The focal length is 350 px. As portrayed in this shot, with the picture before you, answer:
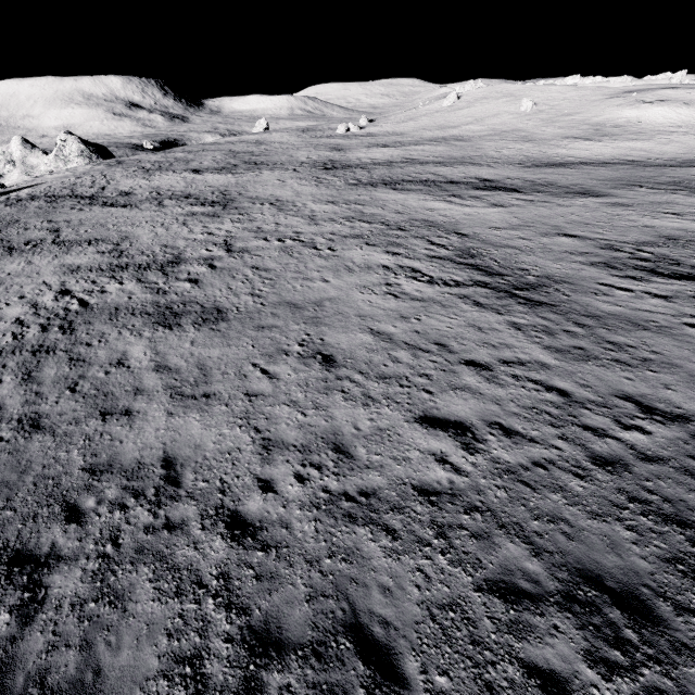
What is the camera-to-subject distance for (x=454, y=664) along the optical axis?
5.07m

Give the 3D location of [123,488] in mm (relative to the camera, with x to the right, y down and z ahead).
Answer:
(-5198, 3260, 8055)

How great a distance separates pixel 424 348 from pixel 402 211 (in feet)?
63.5

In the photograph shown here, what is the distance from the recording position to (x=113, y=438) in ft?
30.7

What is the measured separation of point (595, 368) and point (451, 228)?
15647mm

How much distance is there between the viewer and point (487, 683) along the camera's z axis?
192 inches

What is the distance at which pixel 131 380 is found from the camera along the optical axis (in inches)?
449

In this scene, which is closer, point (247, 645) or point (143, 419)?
point (247, 645)

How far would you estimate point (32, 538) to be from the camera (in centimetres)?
714

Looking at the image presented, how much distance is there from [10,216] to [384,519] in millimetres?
41588

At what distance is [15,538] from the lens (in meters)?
7.15

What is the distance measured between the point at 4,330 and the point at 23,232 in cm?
1803

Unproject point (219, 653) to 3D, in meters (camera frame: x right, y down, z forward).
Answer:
(-1.97, 4.71, 5.36)

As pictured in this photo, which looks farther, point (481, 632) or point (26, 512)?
point (26, 512)

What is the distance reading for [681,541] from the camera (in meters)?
6.36

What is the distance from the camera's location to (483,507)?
7195mm

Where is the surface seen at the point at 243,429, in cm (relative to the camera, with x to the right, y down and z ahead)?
(-281, 222, 941)

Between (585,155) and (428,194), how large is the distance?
32.9 meters

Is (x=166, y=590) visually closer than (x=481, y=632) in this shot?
No

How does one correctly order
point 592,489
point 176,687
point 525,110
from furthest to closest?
point 525,110 > point 592,489 > point 176,687

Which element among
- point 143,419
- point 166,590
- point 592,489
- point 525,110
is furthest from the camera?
point 525,110

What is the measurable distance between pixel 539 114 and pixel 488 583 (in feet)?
307

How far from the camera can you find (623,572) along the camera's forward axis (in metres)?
5.98
